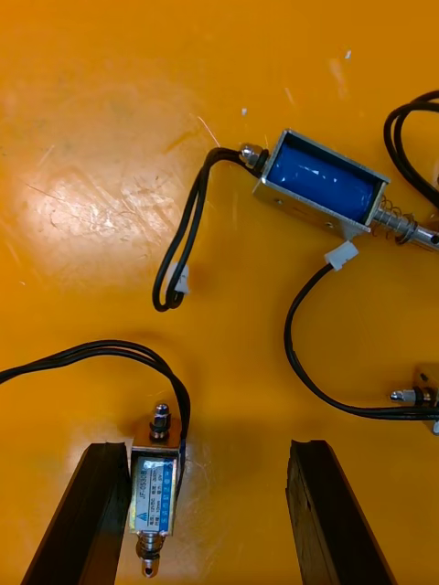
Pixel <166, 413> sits 10.5 centimeters from the camera.
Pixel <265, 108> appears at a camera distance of 10.0 centimeters.
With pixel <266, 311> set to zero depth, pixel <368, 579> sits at -4.6 centimeters.
